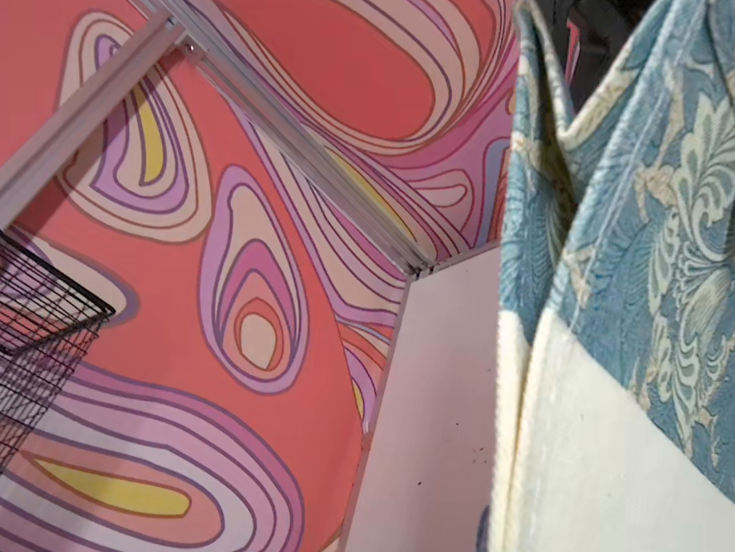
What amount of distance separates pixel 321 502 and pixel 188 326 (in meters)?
0.251

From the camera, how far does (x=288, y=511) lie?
2.173 feet

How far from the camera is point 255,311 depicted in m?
0.722

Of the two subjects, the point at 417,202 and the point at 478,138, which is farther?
the point at 417,202

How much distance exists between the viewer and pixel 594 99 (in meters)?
0.111

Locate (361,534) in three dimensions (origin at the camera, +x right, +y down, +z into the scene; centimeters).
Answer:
(-0.2, 28.5, 64.1)

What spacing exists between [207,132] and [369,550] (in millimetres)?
515

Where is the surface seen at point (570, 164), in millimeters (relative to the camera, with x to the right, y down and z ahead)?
(44, -23, 111)

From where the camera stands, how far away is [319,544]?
0.669 meters

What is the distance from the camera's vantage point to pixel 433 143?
76.9 centimetres

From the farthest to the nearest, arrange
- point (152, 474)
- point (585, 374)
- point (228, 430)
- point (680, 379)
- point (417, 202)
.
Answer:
point (417, 202) > point (228, 430) > point (152, 474) > point (680, 379) > point (585, 374)

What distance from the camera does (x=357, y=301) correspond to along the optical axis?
2.759 feet

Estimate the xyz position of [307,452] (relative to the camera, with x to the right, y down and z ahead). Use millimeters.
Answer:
(-68, 208, 703)

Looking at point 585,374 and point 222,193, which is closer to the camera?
point 585,374

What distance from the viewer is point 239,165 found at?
0.771 meters

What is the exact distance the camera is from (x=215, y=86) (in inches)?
30.73

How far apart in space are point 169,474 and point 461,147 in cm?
51.0

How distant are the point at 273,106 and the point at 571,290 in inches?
29.40

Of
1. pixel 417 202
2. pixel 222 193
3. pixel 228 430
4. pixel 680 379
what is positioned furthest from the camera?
pixel 417 202

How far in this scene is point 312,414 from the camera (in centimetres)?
72.8

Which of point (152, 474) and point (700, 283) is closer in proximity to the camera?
point (700, 283)

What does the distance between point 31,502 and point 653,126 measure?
57.1 centimetres

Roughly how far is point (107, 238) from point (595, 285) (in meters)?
0.612
